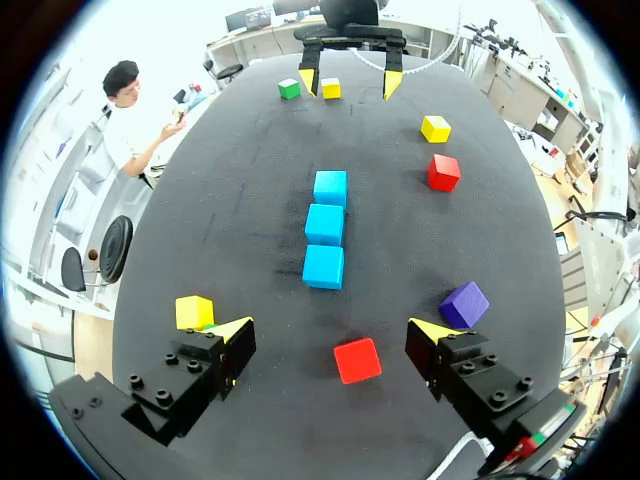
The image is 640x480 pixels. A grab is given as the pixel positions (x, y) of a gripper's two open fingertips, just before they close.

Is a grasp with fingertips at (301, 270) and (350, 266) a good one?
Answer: Yes

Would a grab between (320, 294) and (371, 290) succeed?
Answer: No

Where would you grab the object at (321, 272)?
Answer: [[297, 269], [354, 272]]

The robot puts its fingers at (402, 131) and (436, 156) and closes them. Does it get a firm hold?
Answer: No

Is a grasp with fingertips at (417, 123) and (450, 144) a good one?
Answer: Yes

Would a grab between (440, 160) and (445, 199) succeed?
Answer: Yes

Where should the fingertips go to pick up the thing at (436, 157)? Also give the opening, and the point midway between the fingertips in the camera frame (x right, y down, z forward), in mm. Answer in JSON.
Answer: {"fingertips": [[420, 174], [459, 182]], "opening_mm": 53, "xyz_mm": [133, -80, 218]}

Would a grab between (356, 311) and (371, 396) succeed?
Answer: Yes

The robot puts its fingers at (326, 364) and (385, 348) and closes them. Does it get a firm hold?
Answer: Yes

